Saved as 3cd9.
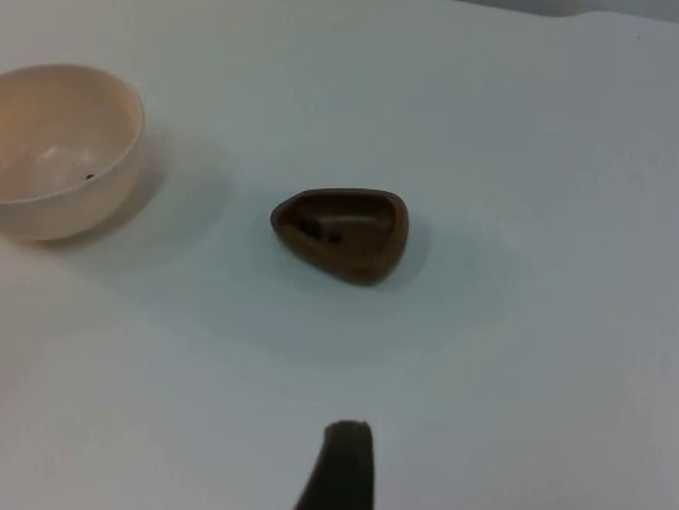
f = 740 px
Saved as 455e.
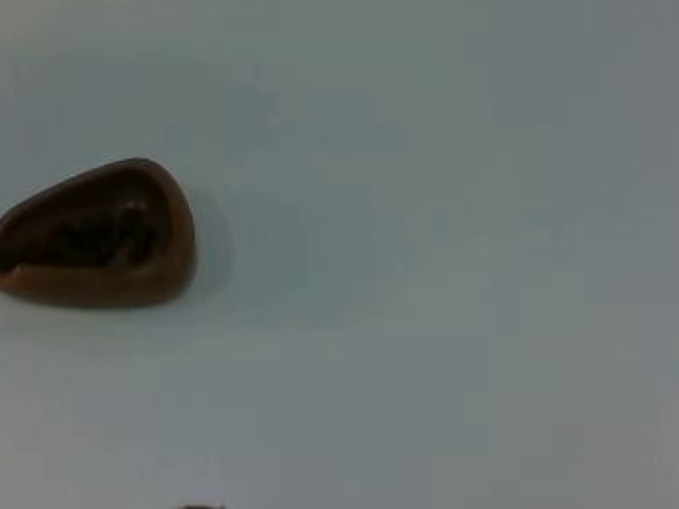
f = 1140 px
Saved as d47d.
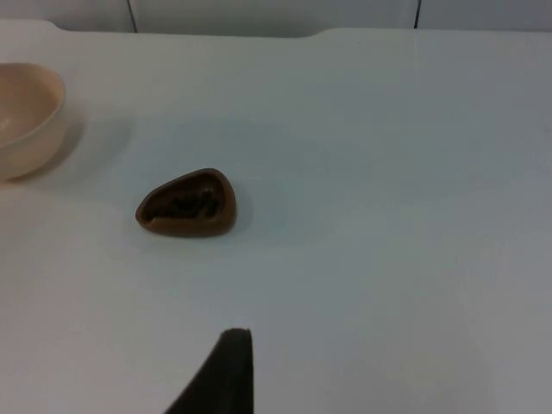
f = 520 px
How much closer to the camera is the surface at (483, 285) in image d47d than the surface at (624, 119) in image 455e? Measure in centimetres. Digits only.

12.3

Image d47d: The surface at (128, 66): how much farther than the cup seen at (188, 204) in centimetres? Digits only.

17.9

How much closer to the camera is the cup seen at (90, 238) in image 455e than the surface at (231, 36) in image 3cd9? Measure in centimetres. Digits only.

18.9

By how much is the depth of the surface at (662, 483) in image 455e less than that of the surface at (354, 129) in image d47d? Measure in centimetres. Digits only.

15.3

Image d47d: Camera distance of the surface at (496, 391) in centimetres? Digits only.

39.0

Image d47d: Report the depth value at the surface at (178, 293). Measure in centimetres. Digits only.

45.8

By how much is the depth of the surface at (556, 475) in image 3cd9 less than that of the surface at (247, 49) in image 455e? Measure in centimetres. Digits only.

20.8

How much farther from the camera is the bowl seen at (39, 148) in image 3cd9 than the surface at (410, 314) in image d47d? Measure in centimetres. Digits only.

13.0

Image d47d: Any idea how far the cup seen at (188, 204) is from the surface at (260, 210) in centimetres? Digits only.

7.0

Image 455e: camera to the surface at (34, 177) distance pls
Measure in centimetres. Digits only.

54.8

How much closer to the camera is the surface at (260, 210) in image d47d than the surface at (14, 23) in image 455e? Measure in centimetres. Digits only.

11.1

